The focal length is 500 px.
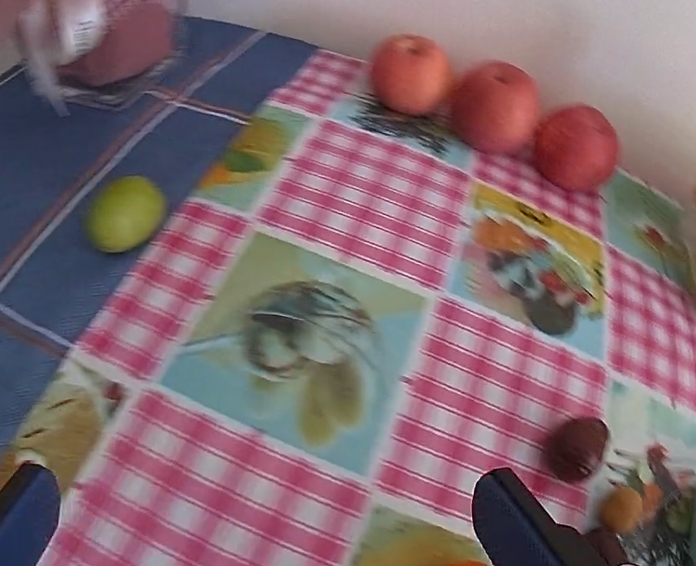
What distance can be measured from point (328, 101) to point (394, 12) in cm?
12.5

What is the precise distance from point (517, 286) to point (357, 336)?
115 millimetres

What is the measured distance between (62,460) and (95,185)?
7.55 inches

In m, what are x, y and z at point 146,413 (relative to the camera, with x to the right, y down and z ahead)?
(-0.097, 0.064, 0.223)

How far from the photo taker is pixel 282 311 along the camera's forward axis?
27.2 cm

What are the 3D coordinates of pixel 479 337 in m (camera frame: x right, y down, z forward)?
(0.078, 0.031, 0.286)

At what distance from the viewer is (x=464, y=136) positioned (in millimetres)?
395

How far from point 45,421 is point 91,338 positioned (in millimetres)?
53

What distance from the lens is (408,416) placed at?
249mm

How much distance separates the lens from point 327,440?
0.765ft

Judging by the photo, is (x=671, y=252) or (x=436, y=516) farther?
(x=671, y=252)

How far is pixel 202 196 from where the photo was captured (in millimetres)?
313

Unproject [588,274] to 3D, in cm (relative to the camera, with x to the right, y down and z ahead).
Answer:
(17.6, -0.9, 33.3)

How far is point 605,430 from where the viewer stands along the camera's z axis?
238 mm

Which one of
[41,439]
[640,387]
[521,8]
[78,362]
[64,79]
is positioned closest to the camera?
[41,439]

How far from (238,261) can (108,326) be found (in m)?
0.08

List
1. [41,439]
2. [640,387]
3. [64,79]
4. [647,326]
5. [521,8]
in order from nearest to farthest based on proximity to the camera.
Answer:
1. [41,439]
2. [640,387]
3. [647,326]
4. [64,79]
5. [521,8]

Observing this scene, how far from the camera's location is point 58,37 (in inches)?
9.75

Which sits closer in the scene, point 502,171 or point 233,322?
point 233,322

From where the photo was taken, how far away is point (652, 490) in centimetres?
24.8

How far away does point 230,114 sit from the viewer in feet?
1.23

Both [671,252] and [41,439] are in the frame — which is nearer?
[41,439]

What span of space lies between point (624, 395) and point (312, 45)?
0.41 m
